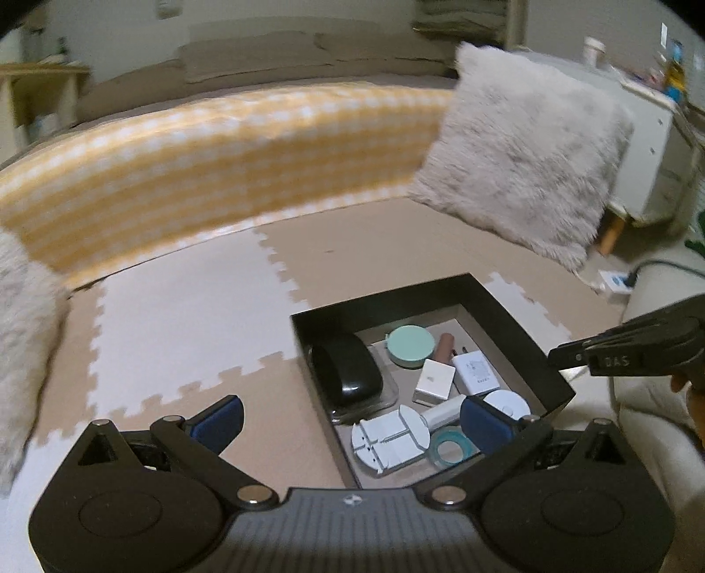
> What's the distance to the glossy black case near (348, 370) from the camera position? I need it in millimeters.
270 mm
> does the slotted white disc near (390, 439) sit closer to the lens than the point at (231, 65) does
yes
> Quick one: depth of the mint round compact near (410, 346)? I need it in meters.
0.330 m
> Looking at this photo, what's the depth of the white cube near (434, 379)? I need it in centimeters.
29.2 cm
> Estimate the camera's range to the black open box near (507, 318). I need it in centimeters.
29.4 cm
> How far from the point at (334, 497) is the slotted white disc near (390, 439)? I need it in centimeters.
20.8 cm
